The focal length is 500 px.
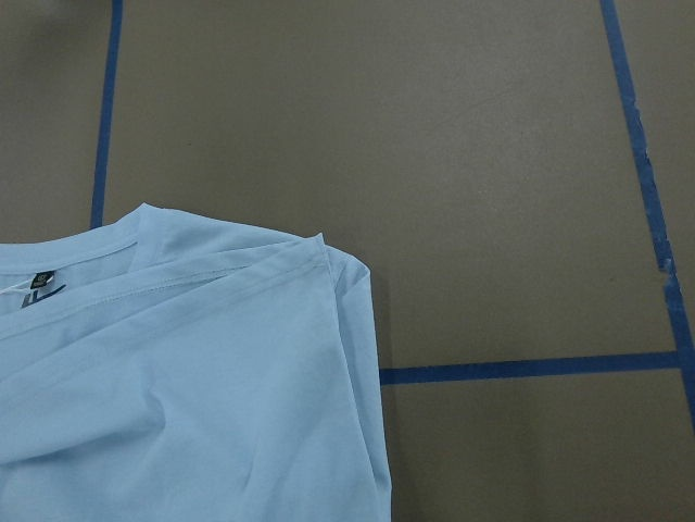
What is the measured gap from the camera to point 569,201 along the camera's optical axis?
0.338 m

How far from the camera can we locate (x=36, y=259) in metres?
0.384

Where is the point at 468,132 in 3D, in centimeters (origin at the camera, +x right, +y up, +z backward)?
(8.7, 9.2, -36.3)

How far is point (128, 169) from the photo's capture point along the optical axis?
0.397 metres

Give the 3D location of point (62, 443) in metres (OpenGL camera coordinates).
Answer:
(-0.194, -0.124, -0.339)

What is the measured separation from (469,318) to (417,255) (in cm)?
5.5

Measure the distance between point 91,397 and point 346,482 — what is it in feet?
0.604

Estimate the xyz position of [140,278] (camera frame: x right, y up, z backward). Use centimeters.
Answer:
(-15.3, -1.4, -36.8)

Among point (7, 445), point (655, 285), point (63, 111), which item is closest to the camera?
point (655, 285)

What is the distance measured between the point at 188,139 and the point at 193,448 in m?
0.230

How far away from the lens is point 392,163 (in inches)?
14.38

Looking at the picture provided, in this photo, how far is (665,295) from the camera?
0.313 metres

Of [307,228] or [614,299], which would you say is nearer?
[614,299]

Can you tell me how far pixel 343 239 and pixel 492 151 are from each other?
0.403 feet

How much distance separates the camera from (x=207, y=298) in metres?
0.356

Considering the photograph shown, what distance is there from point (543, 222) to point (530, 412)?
124 mm

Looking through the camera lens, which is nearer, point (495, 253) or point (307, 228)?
point (495, 253)

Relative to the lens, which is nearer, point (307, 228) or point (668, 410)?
point (668, 410)

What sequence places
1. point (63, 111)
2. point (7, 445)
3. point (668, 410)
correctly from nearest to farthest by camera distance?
point (668, 410) → point (7, 445) → point (63, 111)

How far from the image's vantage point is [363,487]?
0.306 metres

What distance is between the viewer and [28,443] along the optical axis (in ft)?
1.120

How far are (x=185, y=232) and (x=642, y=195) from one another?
0.320 metres

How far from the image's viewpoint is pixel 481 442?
30.5 centimetres
